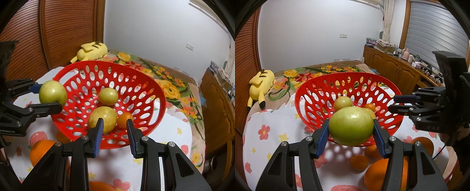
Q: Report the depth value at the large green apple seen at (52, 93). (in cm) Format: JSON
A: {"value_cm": 10.6}
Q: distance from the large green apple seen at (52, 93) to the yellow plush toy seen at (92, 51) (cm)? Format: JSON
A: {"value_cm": 91.7}
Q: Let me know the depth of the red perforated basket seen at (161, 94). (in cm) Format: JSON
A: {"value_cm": 16.8}
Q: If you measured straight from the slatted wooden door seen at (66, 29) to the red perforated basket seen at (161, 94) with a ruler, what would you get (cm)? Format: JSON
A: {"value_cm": 96.5}
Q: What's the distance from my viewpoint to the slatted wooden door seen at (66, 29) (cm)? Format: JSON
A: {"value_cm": 59.5}
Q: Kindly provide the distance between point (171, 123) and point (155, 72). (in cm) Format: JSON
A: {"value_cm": 85.9}
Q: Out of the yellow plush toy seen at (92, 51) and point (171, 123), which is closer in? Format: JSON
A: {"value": "point (171, 123)"}
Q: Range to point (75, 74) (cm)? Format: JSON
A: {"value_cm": 23.0}
